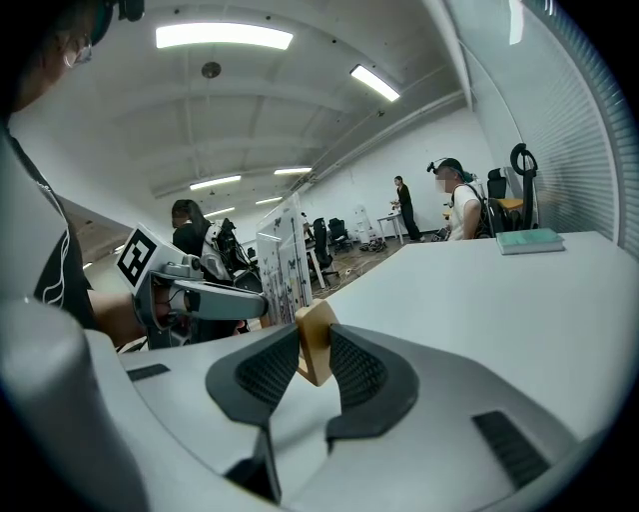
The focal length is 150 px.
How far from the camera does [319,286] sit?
2.850 metres

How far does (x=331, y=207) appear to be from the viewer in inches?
226.41

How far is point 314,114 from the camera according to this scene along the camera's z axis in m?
3.000

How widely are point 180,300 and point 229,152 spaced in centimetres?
460.5

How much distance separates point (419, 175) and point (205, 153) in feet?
17.118

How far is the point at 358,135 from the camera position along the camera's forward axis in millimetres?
3411

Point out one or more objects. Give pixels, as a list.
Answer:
- card [284,265]

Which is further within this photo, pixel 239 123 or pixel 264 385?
pixel 239 123

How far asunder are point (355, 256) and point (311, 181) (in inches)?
142.16

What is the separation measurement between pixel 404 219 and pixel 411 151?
171.8 centimetres

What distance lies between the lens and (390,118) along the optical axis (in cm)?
259.7

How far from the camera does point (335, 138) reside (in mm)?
4190

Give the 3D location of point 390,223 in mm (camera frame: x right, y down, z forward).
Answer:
(2080, -825, 4018)

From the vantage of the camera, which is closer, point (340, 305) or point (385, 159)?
point (340, 305)

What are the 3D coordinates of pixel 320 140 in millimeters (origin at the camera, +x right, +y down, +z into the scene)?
(101, -3519, 4121)

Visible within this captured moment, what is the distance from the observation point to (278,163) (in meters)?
4.601

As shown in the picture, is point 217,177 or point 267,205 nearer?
point 217,177

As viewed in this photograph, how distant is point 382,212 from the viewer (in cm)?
411.5
